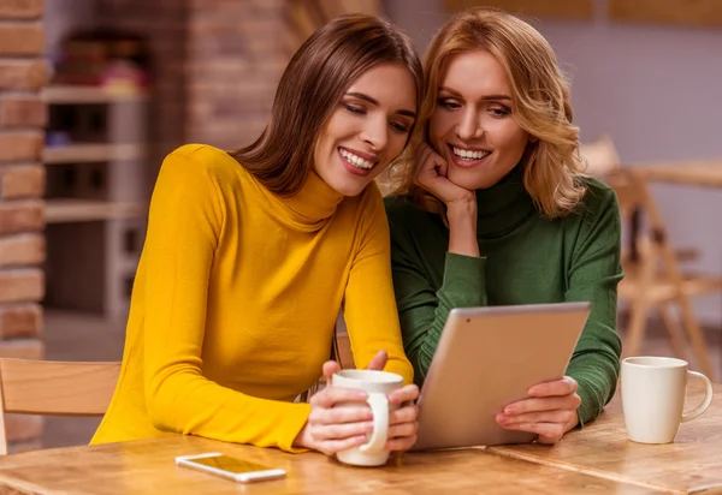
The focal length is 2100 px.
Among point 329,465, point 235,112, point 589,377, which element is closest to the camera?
point 329,465

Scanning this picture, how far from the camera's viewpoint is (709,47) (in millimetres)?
9965

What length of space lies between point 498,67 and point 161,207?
0.63m

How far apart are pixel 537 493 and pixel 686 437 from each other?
0.53 m

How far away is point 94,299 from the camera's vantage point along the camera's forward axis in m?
10.4

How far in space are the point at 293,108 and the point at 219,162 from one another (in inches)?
5.3

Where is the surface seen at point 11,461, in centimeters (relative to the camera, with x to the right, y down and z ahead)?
(-41, 25, 247)

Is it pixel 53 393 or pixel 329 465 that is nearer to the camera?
pixel 329 465

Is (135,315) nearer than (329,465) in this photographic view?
No

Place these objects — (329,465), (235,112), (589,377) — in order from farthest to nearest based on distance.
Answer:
(235,112), (589,377), (329,465)

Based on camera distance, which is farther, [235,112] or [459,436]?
[235,112]

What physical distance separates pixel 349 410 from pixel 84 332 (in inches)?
284

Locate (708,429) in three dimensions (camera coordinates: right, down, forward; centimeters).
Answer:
(48, 25, 292)

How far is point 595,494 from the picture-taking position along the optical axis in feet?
7.75

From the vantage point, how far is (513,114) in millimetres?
3281

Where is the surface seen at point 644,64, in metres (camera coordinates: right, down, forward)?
(1.39, -0.90, 10.28)

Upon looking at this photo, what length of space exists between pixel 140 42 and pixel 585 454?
7545 mm

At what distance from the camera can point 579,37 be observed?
34.7 feet

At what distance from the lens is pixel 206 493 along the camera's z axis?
2.28 m

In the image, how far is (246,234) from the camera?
3.01m

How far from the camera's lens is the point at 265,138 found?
313 cm

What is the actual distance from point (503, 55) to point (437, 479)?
3.26 ft

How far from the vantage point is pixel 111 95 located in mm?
9922
